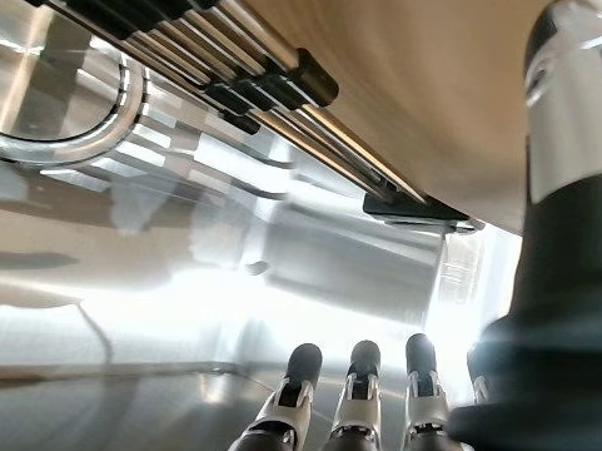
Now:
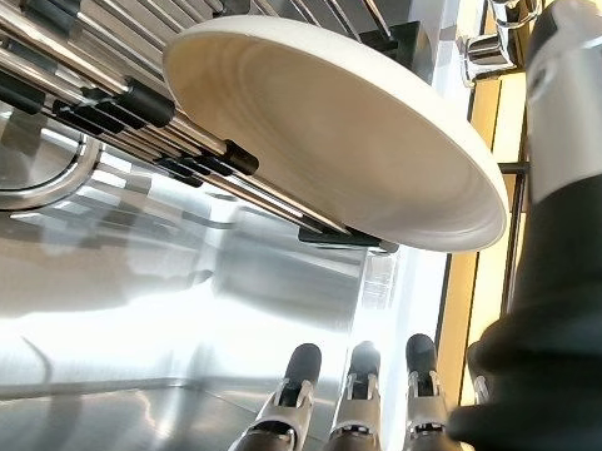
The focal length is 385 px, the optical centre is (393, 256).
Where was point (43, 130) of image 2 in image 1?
[79, 72]
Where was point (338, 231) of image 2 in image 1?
[416, 199]
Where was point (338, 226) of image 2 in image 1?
[417, 193]
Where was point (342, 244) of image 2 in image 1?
[418, 218]
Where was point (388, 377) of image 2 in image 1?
[463, 383]
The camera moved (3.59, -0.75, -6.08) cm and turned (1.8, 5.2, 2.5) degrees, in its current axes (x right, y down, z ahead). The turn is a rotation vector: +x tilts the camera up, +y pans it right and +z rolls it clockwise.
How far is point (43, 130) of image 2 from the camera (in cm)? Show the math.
In image 1: (79, 72)
Lens distortion: small
With the camera's turn undone = (79, 72) rotated by (-1.8, -5.2, -2.5) degrees = (13, 87)
Shift in y = 87 - 130 = -43 px
Pixels from centre = 87 - 256 = -169 px
Depth = (focal length · move down - pixels from centre · move ahead) / shift = (385 · (-0.75) - (-169) · (-6.08)) / (-43) = (-288.75 - 1027.52) / (-43) = -1316.27 / (-43) = 30.6 cm
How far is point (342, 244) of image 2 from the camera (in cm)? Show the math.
In image 1: (418, 218)
Lens distortion: small
With the camera's turn undone = (418, 218) rotated by (-1.8, -5.2, -2.5) degrees = (382, 230)
Shift in x = 382 - 342 = 40 px
Pixels from centre = 382 - 393 = -11 px
Depth = (focal length · move right - pixels from centre · move ahead) / shift = (385 · 3.59 - (-11) · (-6.08)) / 40 = (1382.15 - 66.88) / 40 = 1315.27 / 40 = 32.9 cm
